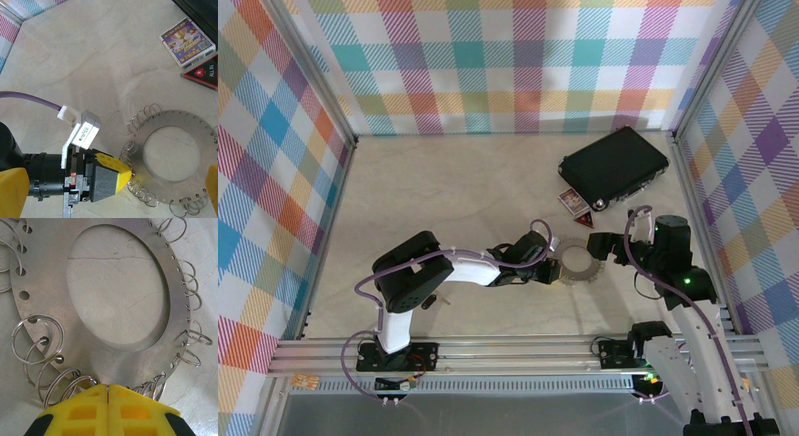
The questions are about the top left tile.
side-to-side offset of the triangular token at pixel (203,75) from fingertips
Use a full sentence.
Lining my fingers up with the triangular token at pixel (203,75) takes a sideways move of 13.9 centimeters right.
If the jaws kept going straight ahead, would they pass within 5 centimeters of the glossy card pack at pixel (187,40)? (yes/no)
No.
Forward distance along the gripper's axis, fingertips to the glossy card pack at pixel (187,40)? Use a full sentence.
Counting only the direction the gripper points, the glossy card pack at pixel (187,40) is ahead of the jaw tips by 25.7 centimeters.
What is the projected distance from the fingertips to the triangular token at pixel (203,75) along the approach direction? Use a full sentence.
Counting only the direction the gripper points, the triangular token at pixel (203,75) is ahead of the jaw tips by 20.7 centimeters.
